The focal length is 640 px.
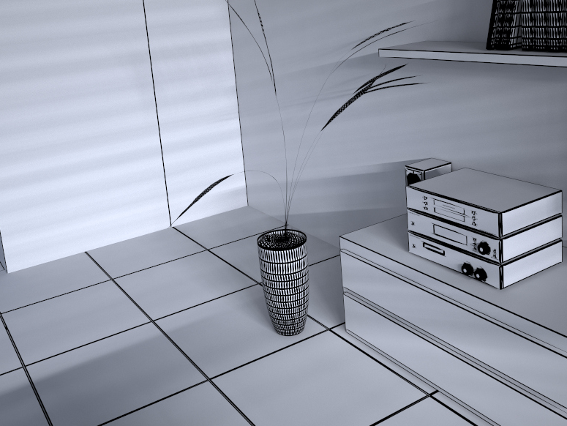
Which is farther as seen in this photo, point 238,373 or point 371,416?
point 238,373

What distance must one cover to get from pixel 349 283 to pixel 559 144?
1.00m

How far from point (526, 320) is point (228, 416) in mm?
1102

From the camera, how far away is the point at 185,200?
439 cm

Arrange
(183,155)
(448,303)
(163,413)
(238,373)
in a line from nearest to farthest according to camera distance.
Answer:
(448,303), (163,413), (238,373), (183,155)

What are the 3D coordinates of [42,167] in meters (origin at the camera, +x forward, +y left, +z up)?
(3.80, 1.45, 0.26)

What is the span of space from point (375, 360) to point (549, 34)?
4.70 feet

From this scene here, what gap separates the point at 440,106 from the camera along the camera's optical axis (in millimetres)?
2872

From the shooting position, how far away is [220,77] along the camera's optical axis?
4308 millimetres

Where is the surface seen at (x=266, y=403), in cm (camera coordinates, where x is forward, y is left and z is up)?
(254, 7, -70)

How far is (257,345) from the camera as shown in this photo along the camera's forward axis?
2920mm

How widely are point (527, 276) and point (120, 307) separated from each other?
6.48ft

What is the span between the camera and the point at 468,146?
2.81m

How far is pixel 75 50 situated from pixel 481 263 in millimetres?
2658

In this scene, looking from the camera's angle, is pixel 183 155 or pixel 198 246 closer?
pixel 198 246

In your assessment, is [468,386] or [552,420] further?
[468,386]

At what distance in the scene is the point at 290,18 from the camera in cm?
365

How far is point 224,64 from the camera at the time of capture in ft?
14.1

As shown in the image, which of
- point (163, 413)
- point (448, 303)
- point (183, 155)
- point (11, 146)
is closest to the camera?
point (448, 303)

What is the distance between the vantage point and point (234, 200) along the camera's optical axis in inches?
182

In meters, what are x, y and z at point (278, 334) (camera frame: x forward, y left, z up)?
(2.99, 0.03, -0.53)

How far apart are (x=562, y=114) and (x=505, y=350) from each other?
0.88 m

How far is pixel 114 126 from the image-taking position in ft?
13.1
